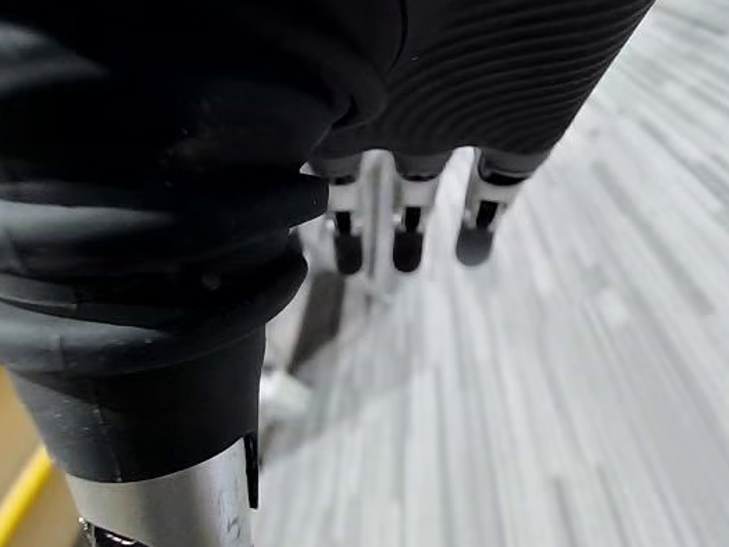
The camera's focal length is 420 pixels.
Prompt: How far from the camera would you say the point at (x=172, y=479) is (m)? Format: JSON
Response: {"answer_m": 0.067}

Prompt: How much distance separates the camera from the point at (x=457, y=31) (m)? Format: JSON
Response: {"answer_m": 0.067}

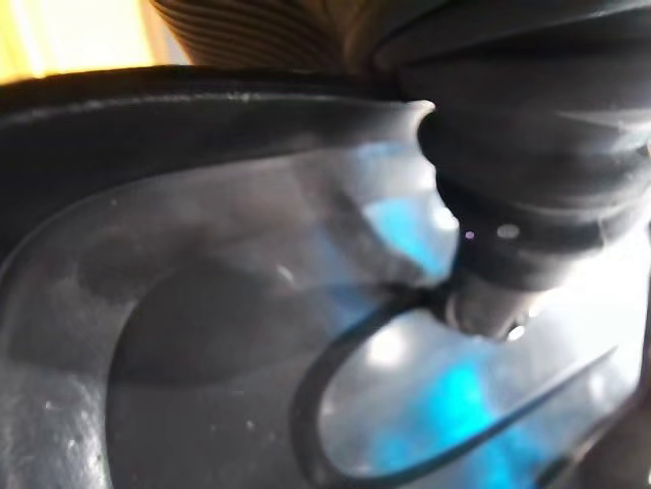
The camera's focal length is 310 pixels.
Prompt: How far from the camera would you say the point at (x=275, y=300) is (m)? Format: JSON
Response: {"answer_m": 0.139}

Prompt: How much distance separates the camera from the point at (x=152, y=242) (m)? Format: JSON
Response: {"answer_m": 0.111}

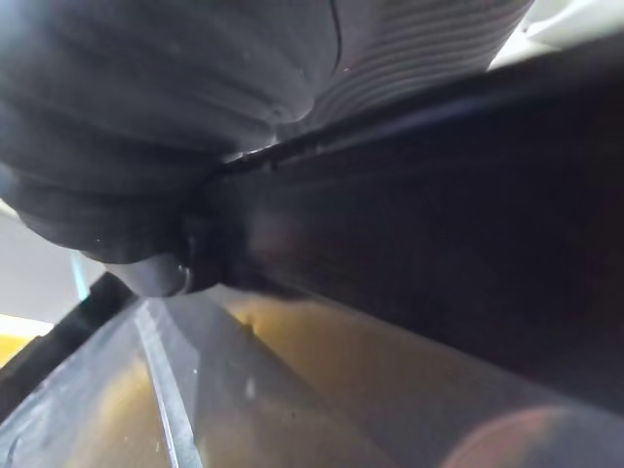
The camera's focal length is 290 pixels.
Prompt: How far from the camera would you say the point at (x=474, y=337) is (m)? Format: JSON
Response: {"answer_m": 0.067}

Prompt: How much distance separates the camera from the point at (x=400, y=370) (m)? Format: JSON
Response: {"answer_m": 0.073}

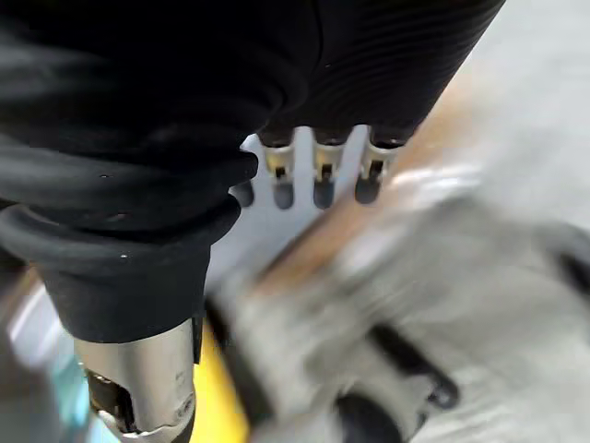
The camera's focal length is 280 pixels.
Prompt: How far from the camera would you say the point at (x=566, y=236) is (m)? Format: JSON
Response: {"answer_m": 0.433}

Prompt: How much distance separates the camera from the point at (x=390, y=74) (m)? Format: JSON
Response: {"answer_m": 0.072}

